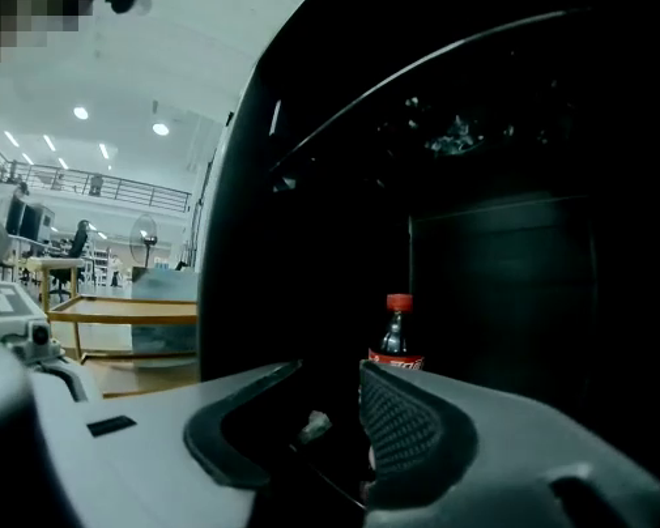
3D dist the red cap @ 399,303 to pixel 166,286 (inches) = 34
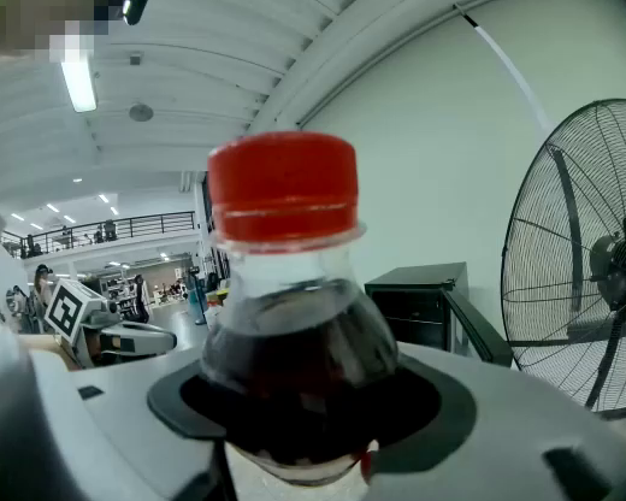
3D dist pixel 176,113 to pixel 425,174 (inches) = 93
